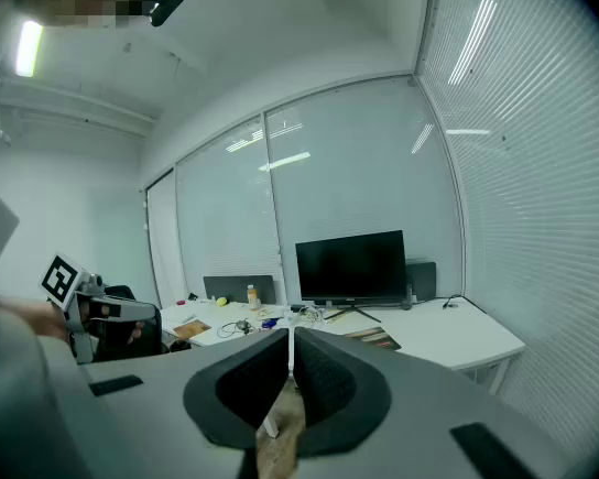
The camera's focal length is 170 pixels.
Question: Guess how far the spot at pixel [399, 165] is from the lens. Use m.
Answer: 0.94 m.

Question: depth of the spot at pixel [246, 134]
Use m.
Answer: 1.31 m.

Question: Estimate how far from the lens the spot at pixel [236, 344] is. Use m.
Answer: 0.08 m.

